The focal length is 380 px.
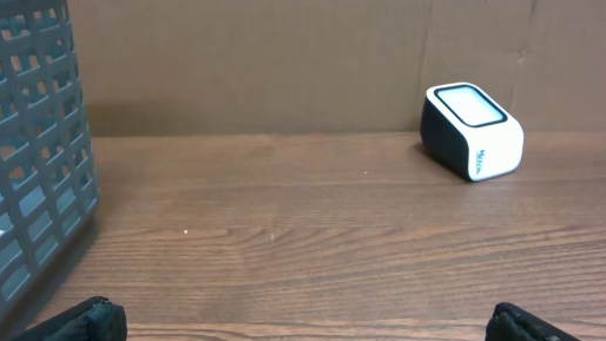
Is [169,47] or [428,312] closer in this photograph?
[428,312]

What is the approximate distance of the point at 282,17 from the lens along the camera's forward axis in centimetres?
55.9

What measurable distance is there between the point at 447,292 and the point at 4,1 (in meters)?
0.383

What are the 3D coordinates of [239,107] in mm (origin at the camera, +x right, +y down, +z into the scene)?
(-103, -101, 628)

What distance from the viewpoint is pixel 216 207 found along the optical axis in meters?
0.443

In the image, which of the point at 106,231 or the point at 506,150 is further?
the point at 506,150

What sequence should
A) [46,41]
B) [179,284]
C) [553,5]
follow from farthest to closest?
[553,5] → [179,284] → [46,41]

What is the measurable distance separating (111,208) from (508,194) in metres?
0.469

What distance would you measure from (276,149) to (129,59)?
0.894 ft

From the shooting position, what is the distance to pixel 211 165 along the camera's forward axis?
0.535 metres

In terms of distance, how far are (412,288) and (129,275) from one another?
0.253 meters

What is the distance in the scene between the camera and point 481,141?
0.458 meters

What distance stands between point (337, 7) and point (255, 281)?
40.1 centimetres

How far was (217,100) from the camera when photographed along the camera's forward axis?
2.048 ft

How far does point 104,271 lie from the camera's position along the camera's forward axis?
35.0 centimetres

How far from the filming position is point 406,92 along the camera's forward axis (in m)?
0.601

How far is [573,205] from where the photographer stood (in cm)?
42.7

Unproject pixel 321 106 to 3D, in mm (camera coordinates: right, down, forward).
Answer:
(29, -102, 618)

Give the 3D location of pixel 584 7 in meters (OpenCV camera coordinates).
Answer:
(0.390, -0.226, 0.535)

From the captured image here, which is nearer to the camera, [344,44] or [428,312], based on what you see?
[428,312]

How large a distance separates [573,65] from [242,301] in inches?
23.01

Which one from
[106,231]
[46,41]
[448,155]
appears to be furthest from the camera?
[448,155]

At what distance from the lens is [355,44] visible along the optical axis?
22.46 inches
